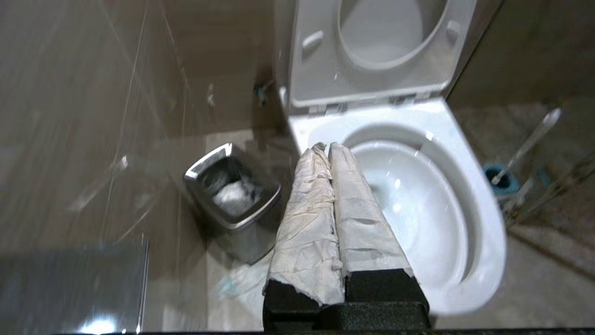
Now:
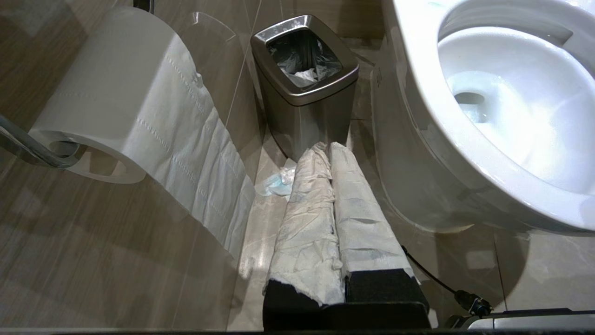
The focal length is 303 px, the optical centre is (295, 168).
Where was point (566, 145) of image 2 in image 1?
[438, 227]
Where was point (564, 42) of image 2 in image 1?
[419, 149]
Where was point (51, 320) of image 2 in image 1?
out of view
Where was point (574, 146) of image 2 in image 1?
[442, 228]
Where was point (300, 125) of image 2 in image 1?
[241, 240]
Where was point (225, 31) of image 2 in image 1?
[163, 190]
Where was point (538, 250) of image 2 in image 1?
hidden
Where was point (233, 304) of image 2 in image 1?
out of view
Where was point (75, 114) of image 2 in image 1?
out of view
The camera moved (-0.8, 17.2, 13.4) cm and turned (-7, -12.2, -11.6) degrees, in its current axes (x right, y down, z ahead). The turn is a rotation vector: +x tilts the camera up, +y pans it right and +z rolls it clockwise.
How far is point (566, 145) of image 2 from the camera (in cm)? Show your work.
Match in image 1: (438, 227)
Lens distortion: too large to triangulate
Estimated depth ≈ 49.8 cm
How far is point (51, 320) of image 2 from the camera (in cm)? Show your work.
Match in image 1: out of view, so can't triangulate
Estimated depth ≈ 24.3 cm
